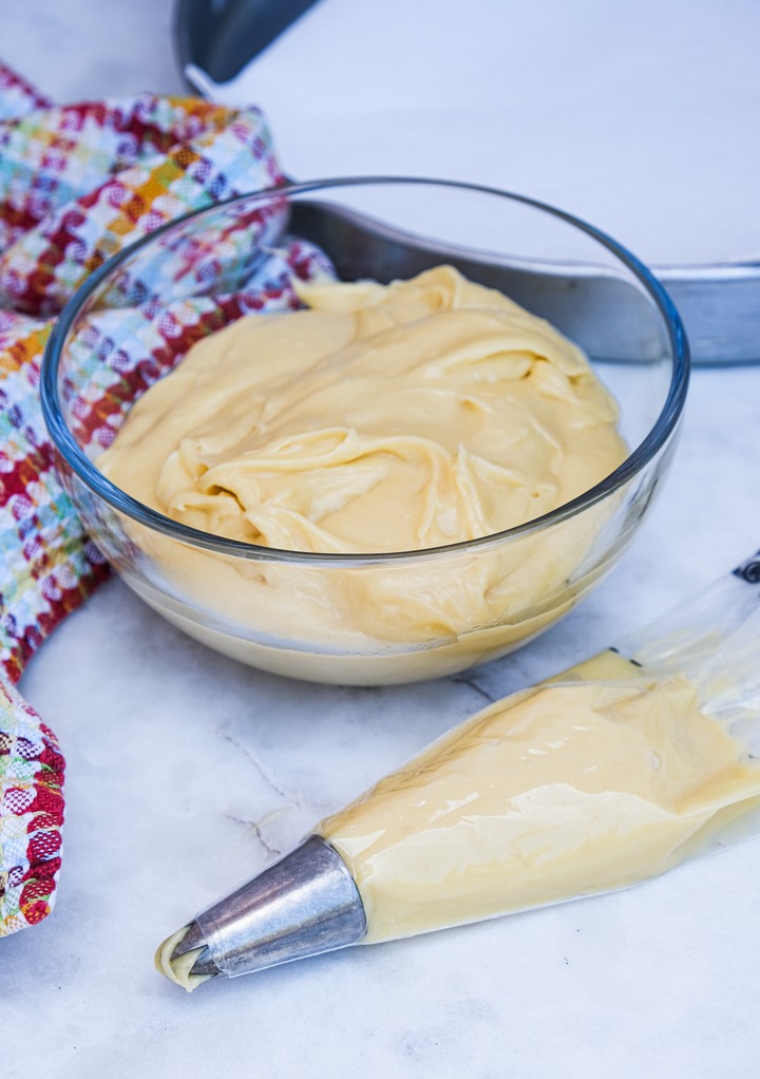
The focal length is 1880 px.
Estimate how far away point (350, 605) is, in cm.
50.1
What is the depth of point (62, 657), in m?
0.567
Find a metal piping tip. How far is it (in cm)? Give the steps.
Pixel: (270, 920)
Edges: (160, 969), (355, 883)
Size in pixels = sqrt((355 - 160)^2 + (969 - 883)^2) = 213 px
Real size ≈ 5.3 cm
Depth = focal length * real size / size in pixels = 1880 * 5.3 / 213 = 46.8 cm
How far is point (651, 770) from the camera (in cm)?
48.8
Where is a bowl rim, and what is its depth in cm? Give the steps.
Pixel: (363, 557)
Edges: (45, 412), (687, 375)
Size in pixels = sqrt((687 - 45)^2 + (412 - 375)^2) = 643 px
Real size ≈ 17.7 cm
Depth = focal length * real size / size in pixels = 1880 * 17.7 / 643 = 51.8 cm
